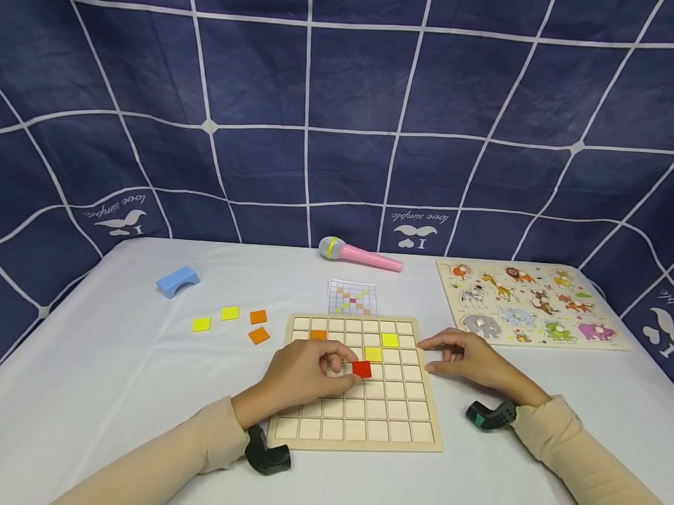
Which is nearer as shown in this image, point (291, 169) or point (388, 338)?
point (388, 338)

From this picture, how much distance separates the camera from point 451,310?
1.914ft

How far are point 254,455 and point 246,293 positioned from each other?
296 millimetres

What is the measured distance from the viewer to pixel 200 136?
0.520m

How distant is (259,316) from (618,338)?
24.66 inches

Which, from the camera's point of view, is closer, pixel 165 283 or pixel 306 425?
pixel 306 425

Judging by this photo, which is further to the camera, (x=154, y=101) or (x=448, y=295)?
(x=448, y=295)

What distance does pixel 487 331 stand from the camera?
549 mm

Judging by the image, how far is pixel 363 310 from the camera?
578 millimetres

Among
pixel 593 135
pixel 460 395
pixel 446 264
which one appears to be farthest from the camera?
pixel 446 264

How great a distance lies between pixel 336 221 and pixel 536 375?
463 millimetres

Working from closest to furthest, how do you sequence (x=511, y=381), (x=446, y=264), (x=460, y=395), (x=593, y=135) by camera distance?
(x=511, y=381)
(x=460, y=395)
(x=593, y=135)
(x=446, y=264)

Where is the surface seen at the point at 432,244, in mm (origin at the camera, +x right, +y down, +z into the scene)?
(210, -21, 701)

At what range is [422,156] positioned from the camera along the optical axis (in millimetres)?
567

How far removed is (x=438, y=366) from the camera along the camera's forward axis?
47.3 cm

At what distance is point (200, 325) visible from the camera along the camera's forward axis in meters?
0.536

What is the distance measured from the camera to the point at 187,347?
500 mm

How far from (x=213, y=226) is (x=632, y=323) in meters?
0.826

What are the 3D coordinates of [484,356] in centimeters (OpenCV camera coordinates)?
(21.0, 16.3, 45.1)

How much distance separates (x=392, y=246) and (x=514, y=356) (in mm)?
326

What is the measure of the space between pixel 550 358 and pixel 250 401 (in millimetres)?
470

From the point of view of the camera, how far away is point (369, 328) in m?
0.547

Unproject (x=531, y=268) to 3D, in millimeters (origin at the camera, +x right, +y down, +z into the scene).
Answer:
(423, 39, 688)
